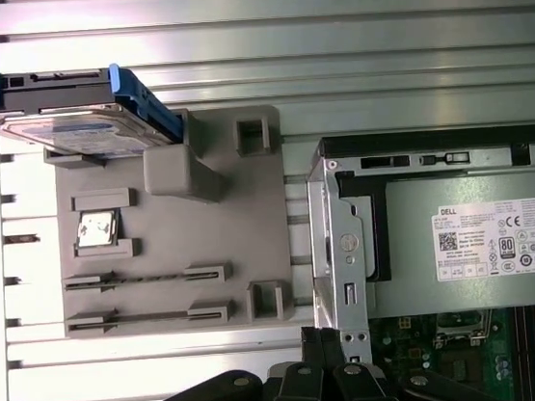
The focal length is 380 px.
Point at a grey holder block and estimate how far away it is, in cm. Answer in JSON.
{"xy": [91, 200], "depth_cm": 35.4}
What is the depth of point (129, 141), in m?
0.30
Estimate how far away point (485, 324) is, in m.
0.34
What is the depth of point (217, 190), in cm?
35.1
